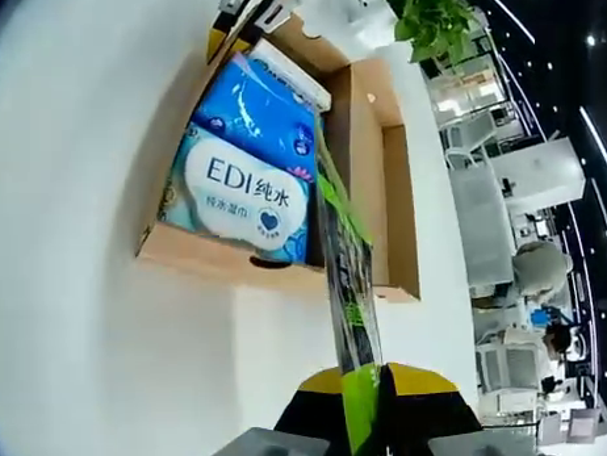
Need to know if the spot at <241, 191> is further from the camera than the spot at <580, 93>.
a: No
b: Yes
a
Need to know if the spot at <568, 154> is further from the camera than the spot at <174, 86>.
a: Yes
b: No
a
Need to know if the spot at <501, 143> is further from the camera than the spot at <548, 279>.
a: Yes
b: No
a
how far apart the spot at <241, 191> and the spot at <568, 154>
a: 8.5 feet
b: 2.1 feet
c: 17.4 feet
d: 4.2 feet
c
